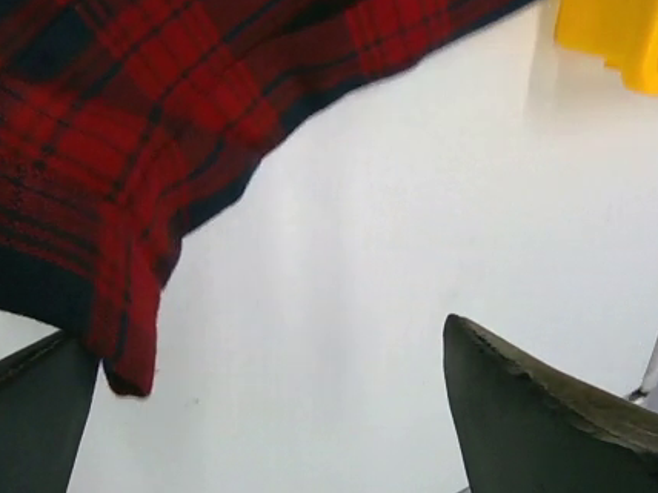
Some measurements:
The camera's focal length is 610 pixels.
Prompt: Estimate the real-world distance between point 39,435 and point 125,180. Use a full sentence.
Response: Measured in 3D, the distance from point 39,435 to point 125,180 is 0.113 metres.

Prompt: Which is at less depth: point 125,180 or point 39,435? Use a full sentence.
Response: In the depth comparison of point 125,180 and point 39,435, the closer one is point 39,435.

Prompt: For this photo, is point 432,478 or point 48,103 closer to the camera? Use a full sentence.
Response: In this photo, of point 432,478 and point 48,103, the one closer to the camera is point 48,103.

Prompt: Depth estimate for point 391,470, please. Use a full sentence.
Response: The camera sees point 391,470 at a depth of 0.415 metres.

